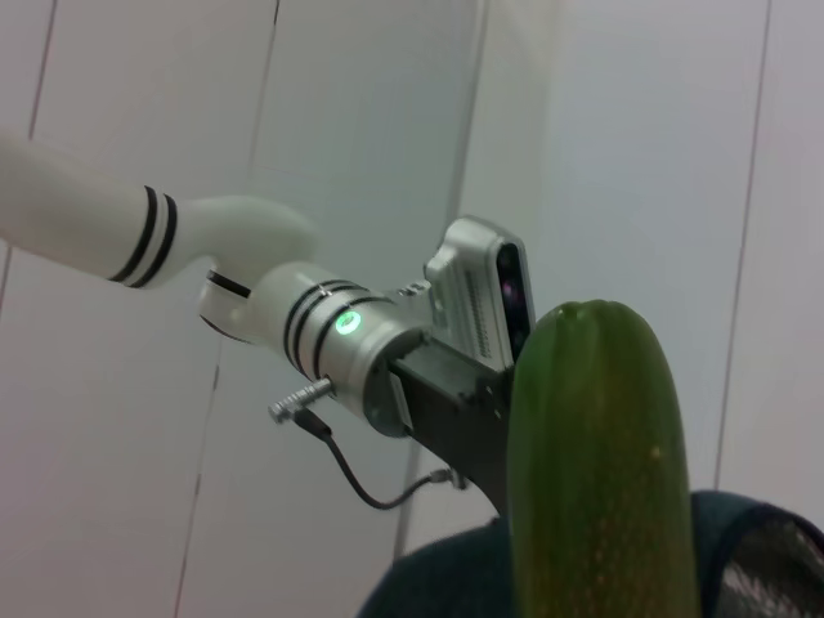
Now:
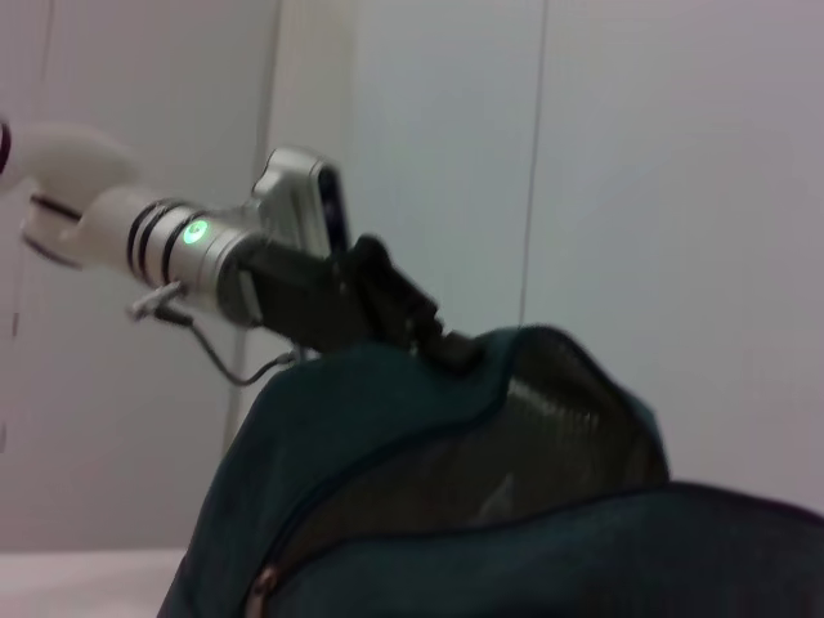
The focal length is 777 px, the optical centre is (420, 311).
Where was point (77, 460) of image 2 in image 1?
[258, 528]
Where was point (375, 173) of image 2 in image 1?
[553, 258]
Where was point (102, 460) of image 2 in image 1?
[280, 530]
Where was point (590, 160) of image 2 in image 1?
[804, 261]
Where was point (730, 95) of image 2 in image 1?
out of view
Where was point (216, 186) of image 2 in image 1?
[400, 261]
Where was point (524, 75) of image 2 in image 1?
[723, 159]
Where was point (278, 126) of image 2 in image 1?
[460, 204]
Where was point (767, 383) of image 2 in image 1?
out of view
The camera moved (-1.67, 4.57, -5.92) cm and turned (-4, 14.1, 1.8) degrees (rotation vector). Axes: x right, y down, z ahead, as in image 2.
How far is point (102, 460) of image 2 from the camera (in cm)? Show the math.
In image 1: (280, 530)
Lens distortion: small
Without the rotation = (280, 530) rotated by (4, -14.1, -1.8) degrees = (80, 494)
Disparity in y = 494 − 460 = 34 px
Pixels from centre = 494 − 311 = 183 px
Depth = (focal length × move down − pixels from centre × move ahead) ÷ disparity = (777 × 4.57 − 183 × (-5.92)) ÷ 34 = (3550.89 − (-1083.36)) ÷ 34 = 4634.25 ÷ 34 = 136.3 cm
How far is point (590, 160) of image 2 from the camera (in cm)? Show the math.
In image 1: (804, 261)
Lens distortion: small
Without the rotation = (804, 261) rotated by (4, -14.1, -1.8) degrees = (587, 204)
Disparity in y = 204 − 160 = 44 px
Pixels from centre = 204 − 311 = -107 px
Depth = (focal length × move down − pixels from centre × move ahead) ÷ disparity = (777 × 4.57 − (-107) × (-5.92)) ÷ 44 = (3550.89 − 633.44) ÷ 44 = 2917.45 ÷ 44 = 66.3 cm
